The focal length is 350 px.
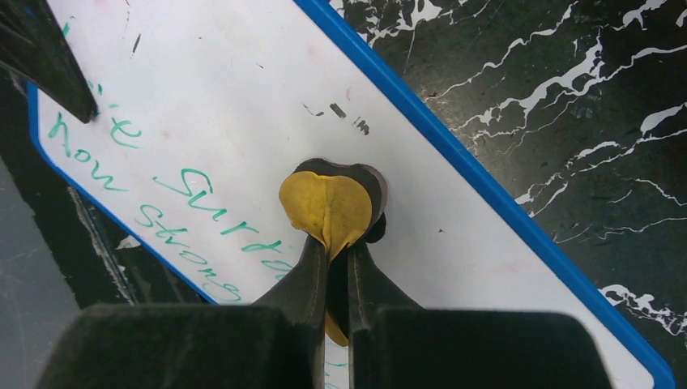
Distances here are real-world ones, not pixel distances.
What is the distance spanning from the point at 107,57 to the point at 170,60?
0.037 metres

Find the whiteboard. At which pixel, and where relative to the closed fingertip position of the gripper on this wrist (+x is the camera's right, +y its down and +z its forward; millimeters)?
(202, 97), offset (-49, -58, -8)

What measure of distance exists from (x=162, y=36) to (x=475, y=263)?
143 mm

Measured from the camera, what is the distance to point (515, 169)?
0.252 metres

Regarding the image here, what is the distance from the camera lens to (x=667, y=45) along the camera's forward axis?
0.748 ft

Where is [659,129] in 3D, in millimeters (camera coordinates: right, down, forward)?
(212, -46, 233)

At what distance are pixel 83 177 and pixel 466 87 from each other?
26.2 cm

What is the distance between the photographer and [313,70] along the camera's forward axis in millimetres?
114

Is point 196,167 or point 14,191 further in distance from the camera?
point 14,191

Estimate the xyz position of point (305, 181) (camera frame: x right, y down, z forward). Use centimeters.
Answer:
(-1.3, -0.6, 11.9)

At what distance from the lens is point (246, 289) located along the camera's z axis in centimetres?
21.2

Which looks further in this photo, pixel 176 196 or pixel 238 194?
pixel 176 196

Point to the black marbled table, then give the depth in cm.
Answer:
(567,81), 24.0 cm

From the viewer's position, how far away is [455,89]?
0.831ft

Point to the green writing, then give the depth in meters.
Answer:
[206, 198], 0.177 meters

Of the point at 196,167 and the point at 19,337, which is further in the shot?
the point at 19,337

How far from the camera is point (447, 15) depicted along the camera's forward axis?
24.9cm

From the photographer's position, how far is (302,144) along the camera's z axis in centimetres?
13.3

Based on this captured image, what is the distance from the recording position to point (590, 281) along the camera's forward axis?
0.250m

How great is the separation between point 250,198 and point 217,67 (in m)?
0.059
